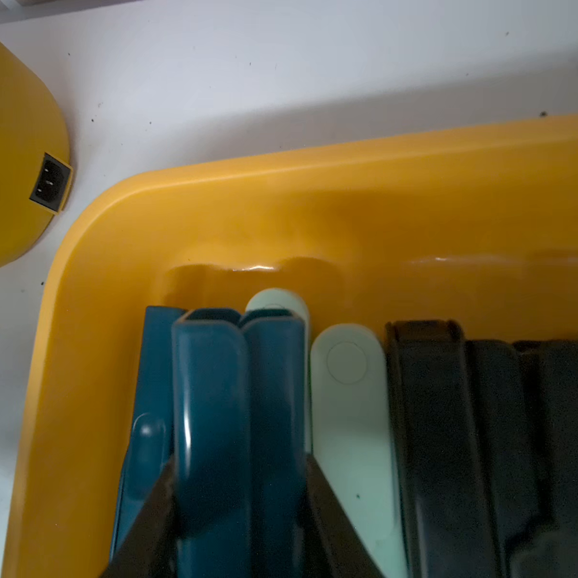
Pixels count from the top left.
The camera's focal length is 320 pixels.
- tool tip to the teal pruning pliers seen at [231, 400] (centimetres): 3.8
